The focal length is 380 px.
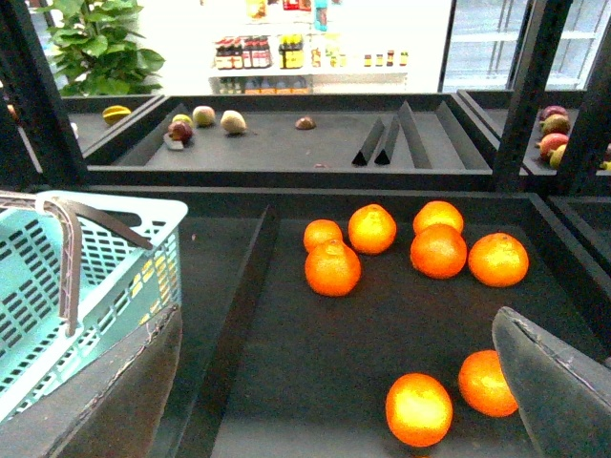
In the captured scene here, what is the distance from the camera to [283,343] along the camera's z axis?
60.9 cm

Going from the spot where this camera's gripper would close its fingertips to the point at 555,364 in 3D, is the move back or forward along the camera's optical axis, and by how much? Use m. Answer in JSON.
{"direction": "back", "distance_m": 0.022}

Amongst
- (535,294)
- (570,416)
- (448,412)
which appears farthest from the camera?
(535,294)

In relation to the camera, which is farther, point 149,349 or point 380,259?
point 380,259

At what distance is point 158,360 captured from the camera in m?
0.085

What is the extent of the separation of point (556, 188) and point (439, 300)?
428mm

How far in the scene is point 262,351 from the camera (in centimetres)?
59.7

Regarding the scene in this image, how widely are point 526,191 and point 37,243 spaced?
0.982 meters

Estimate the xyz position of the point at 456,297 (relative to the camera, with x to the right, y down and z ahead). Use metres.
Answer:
(0.264, 0.112, 0.663)

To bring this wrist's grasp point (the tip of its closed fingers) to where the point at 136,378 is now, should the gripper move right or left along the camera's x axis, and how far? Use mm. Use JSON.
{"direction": "left", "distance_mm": 42}

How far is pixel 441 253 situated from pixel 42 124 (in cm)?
90.4

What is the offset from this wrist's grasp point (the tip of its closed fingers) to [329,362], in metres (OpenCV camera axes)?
(0.028, 0.173, 0.475)

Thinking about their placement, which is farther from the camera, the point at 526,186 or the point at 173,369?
the point at 526,186

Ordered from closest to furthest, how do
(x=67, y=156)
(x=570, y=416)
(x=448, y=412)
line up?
(x=570, y=416), (x=448, y=412), (x=67, y=156)

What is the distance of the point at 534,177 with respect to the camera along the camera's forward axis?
2.765 feet

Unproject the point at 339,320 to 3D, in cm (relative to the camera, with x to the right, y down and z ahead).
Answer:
(5.6, 14.6, 64.0)

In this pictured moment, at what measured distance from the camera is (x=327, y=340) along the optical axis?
61.0 centimetres

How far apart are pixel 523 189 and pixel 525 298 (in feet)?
1.040

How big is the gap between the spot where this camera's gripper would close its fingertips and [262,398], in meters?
0.486

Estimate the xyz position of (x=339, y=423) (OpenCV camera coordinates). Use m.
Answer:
(0.044, 0.248, 0.495)

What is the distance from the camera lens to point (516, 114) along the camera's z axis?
0.769 meters

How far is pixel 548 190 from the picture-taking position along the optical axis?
85.3cm

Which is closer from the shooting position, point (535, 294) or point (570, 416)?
point (570, 416)

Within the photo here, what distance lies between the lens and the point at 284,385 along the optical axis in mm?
549

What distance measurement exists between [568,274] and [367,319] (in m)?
0.361

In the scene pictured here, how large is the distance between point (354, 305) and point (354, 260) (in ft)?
0.257

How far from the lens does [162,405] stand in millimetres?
89
